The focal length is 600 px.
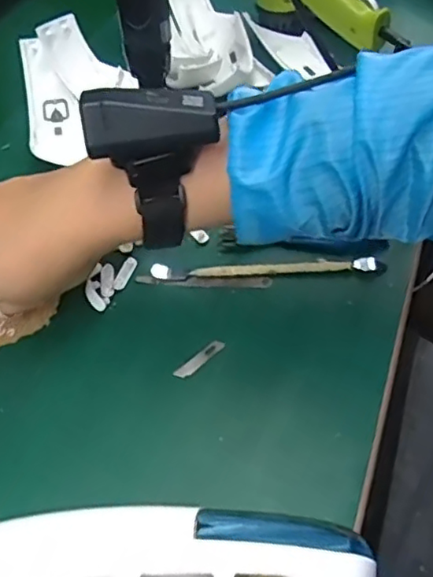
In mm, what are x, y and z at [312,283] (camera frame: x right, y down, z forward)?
(70, -5, 439)

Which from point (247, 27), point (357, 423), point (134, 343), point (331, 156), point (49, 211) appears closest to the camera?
point (331, 156)

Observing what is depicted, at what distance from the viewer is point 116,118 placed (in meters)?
0.30

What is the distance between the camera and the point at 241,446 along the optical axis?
14.67 inches

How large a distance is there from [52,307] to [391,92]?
10.52 inches

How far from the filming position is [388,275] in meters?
0.44

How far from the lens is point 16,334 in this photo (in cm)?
42.3

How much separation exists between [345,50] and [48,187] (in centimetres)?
35.3

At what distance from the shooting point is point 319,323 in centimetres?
42.5

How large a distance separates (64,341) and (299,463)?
0.565ft

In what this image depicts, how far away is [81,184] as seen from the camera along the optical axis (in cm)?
33.1

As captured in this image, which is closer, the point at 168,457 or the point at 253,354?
the point at 168,457

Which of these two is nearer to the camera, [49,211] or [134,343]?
[49,211]

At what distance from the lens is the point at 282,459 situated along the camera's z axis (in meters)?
0.37

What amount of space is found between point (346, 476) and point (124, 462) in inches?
4.98

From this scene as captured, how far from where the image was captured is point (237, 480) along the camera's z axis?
36.1 cm

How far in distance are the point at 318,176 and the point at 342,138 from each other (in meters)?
0.02

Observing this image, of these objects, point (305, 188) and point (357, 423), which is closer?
point (305, 188)

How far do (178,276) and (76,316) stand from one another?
0.250ft

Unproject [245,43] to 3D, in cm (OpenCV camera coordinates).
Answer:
(2.8, -24.0, 56.3)

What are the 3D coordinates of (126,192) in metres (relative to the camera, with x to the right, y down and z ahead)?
(-0.049, -0.053, 0.329)

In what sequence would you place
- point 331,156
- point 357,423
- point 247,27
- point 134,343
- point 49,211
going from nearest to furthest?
point 331,156, point 49,211, point 357,423, point 134,343, point 247,27

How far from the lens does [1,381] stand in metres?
0.40
